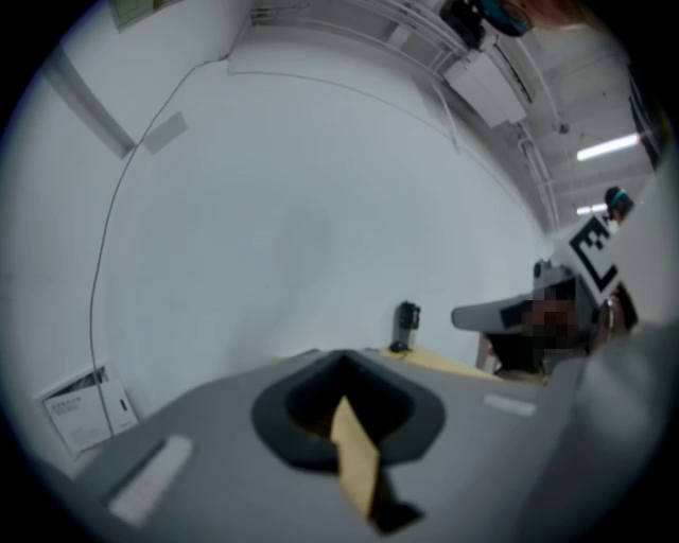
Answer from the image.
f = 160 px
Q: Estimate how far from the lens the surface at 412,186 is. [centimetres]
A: 70.1
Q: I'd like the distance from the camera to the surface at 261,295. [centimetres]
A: 47.9
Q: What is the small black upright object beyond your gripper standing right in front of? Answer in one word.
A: Wall
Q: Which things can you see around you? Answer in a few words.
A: Grey gripper, black upright object, black-and-white marker, cable, ceiling lights
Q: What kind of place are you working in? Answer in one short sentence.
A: You are indoors, facing a plain white wall in a room with exposed pipes and strip lights on the ceiling.
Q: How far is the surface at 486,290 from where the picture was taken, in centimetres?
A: 92.4
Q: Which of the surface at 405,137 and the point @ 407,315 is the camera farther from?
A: surface at 405,137
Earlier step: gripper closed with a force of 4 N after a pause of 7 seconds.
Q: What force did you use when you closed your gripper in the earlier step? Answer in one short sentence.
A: The gripper closed with a force of 4 N.
